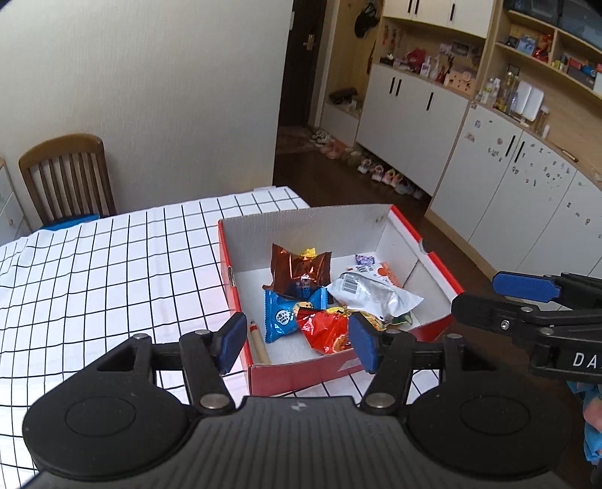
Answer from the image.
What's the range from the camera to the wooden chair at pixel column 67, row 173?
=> about 84.3 centimetres
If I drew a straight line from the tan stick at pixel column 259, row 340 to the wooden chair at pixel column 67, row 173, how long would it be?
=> about 111.8 centimetres
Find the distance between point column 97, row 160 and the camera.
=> about 80.6 centimetres
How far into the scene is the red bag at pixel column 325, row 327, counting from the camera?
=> about 32.5 centimetres
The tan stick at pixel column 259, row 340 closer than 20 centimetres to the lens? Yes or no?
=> no
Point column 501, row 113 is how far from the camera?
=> about 123.5 centimetres
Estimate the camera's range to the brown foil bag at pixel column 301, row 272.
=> about 37.7 centimetres
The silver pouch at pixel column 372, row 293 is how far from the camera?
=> about 37.9 centimetres
